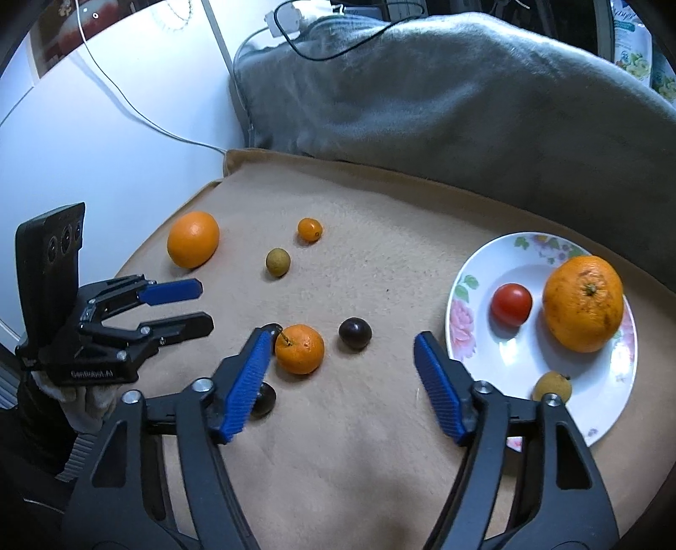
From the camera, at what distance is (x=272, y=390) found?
17.1 cm

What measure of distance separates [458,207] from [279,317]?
0.21 m

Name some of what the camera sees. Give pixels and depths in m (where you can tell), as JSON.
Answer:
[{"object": "flowered plate", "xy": [465, 292], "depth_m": 0.172}, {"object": "kumquat", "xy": [309, 229], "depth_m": 0.266}, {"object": "large smooth orange", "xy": [193, 240], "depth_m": 0.273}, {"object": "stemmed mandarin", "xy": [300, 348], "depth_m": 0.173}, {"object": "small brown longan", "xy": [552, 386]}, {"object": "red tomato", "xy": [511, 305], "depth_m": 0.154}]

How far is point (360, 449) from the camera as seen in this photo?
143 millimetres

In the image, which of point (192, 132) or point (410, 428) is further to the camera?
point (192, 132)

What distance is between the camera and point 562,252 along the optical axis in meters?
0.17

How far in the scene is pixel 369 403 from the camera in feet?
0.53

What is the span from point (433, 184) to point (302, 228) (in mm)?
149

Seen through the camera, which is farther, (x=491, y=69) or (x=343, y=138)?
(x=343, y=138)

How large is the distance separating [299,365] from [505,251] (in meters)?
0.18

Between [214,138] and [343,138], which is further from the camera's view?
[214,138]

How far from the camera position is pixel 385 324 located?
19.9cm

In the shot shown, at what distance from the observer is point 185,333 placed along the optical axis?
14.9 centimetres

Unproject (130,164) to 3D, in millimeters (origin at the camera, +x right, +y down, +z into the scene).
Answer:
(-326, -160, 284)

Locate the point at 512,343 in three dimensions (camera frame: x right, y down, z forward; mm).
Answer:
(128, 57, 157)

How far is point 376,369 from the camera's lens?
17.8 cm

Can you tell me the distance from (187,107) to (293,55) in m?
0.21
